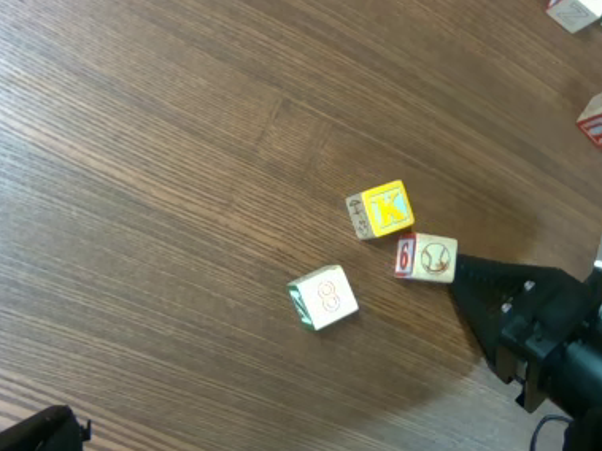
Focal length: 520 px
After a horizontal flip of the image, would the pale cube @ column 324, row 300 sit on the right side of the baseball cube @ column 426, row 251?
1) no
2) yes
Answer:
2)
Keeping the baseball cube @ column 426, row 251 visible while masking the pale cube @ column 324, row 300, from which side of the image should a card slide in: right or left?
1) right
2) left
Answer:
2)
